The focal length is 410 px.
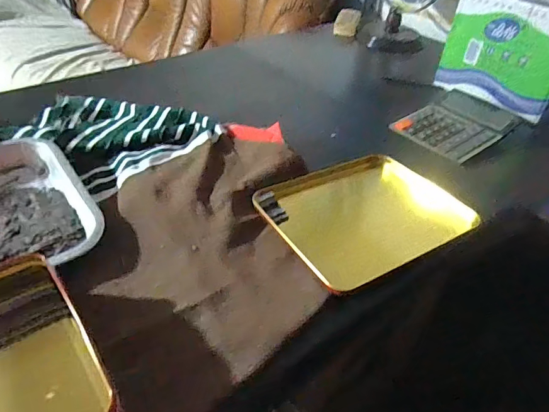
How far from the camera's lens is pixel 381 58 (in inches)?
45.80

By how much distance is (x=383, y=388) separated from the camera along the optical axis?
2.527 ft

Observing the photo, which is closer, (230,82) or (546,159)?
(546,159)

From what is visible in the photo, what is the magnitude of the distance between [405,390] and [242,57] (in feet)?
2.492

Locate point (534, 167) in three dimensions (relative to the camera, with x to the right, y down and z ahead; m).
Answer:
(0.494, -0.072, 0.784)

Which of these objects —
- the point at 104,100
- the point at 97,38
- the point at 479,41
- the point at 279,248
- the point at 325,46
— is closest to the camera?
the point at 279,248

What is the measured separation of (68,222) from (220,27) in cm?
140.7

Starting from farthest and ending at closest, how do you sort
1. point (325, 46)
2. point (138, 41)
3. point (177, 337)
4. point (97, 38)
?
point (97, 38) → point (138, 41) → point (325, 46) → point (177, 337)

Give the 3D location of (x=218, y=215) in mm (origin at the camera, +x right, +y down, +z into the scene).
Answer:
(-71, 12, 521)

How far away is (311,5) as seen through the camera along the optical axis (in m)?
1.262

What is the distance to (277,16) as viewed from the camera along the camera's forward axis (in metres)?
1.285

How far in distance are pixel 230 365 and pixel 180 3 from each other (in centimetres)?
167.9

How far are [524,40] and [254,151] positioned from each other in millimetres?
577

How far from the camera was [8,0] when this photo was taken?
79.18 inches

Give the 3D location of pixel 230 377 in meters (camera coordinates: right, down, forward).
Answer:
(-0.039, 0.152, 0.365)

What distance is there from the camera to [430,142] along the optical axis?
0.722m

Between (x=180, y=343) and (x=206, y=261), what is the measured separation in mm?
105

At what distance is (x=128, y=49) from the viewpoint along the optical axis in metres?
2.017

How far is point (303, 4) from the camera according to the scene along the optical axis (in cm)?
125.6

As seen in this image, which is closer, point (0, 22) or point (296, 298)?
point (296, 298)

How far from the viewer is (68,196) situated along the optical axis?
0.538m

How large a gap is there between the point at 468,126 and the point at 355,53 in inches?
20.20

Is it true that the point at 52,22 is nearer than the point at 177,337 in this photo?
No
